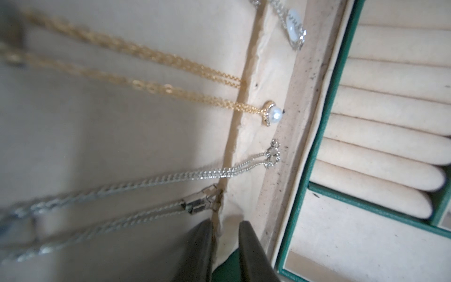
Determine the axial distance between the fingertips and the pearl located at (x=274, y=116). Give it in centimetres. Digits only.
3.4

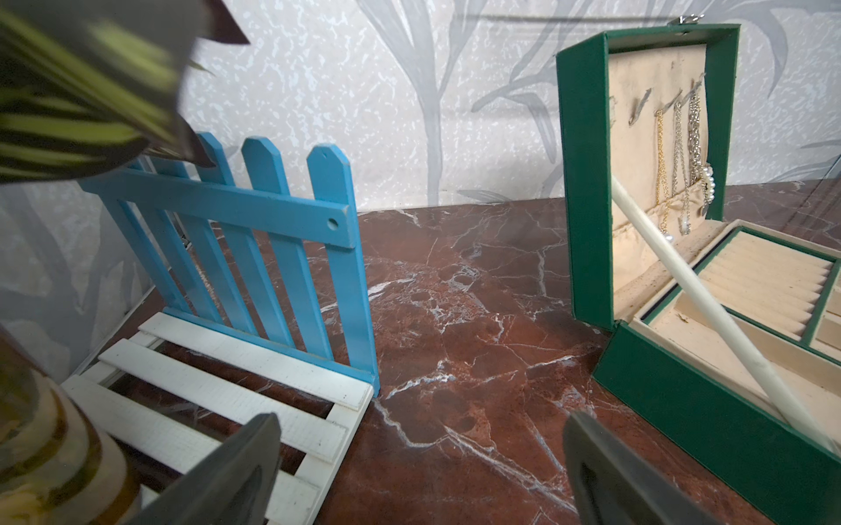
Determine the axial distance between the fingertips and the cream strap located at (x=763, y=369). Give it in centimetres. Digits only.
4.6

